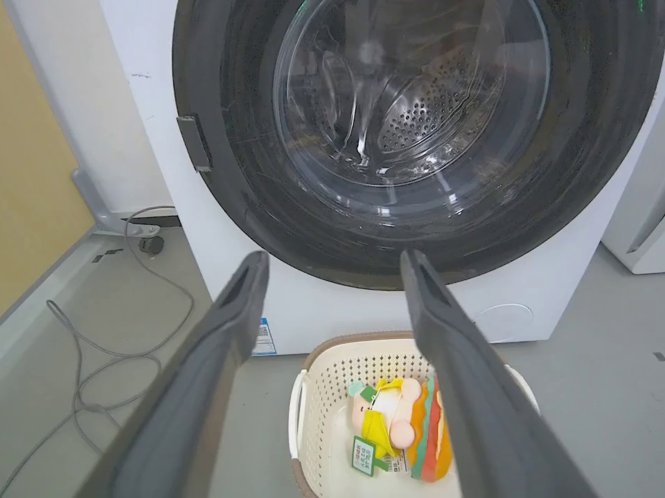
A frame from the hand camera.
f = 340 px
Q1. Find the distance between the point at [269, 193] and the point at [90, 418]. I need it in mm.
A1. 580 millimetres

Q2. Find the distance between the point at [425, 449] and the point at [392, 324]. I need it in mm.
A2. 198 millimetres

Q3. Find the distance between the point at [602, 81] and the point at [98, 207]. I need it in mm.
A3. 1195 millimetres

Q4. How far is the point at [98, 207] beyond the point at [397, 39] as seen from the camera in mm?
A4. 659 millimetres

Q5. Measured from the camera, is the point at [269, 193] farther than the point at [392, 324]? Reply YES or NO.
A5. NO

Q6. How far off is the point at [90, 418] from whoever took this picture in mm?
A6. 633 millimetres

